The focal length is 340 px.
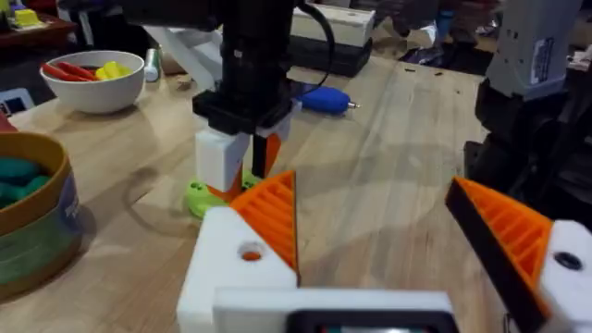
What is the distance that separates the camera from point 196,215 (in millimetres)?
392

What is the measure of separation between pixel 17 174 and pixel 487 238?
39.5cm

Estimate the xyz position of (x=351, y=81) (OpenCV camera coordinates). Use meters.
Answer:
(0.131, -0.201, 0.768)

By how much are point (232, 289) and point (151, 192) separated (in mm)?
354

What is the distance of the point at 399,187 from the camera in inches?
18.29

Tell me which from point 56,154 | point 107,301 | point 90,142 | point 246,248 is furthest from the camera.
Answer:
point 90,142

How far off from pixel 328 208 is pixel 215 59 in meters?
0.218

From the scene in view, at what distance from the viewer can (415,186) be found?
1.539 feet

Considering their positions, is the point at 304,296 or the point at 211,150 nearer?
the point at 304,296

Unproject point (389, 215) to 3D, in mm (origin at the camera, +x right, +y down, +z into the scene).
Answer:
(120, 56, 418)

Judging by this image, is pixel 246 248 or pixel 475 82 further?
pixel 475 82

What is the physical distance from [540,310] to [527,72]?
31.6 cm

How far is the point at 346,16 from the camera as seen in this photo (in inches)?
31.74

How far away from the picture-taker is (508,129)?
0.394 m

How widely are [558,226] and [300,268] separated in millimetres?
234

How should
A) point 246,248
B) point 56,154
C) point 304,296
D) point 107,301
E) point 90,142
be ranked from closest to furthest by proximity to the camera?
point 304,296 < point 246,248 < point 107,301 < point 56,154 < point 90,142

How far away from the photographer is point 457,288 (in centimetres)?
33.9

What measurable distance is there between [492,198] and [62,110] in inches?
25.37

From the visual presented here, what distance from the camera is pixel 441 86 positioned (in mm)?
787

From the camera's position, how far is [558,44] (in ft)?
1.130

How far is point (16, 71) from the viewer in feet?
4.205

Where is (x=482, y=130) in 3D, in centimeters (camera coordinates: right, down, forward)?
(34.7, -7.2, 61.9)

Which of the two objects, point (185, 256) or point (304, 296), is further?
point (185, 256)
